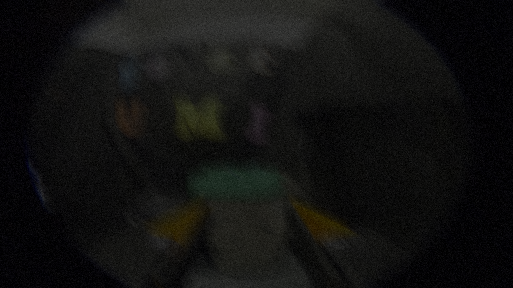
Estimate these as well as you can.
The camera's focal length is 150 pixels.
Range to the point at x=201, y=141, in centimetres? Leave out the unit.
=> 103.5
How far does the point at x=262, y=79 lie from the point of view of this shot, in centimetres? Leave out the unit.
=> 103.8
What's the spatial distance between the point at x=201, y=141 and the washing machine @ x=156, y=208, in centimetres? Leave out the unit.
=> 63.6
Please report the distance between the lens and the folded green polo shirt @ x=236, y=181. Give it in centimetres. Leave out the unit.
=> 54.2
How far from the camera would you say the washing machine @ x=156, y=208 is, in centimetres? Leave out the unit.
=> 57.3
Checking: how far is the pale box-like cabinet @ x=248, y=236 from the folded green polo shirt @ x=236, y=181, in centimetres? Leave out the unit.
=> 29.6
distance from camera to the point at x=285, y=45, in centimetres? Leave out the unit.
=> 99.8
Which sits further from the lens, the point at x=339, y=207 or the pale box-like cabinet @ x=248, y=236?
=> point at x=339, y=207
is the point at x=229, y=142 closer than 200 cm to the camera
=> yes
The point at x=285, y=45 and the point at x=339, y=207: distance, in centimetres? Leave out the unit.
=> 142.8
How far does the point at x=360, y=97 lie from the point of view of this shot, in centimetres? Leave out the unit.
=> 45.9
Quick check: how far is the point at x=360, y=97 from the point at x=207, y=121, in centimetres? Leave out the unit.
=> 95.1
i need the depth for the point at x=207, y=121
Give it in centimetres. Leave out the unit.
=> 101.8
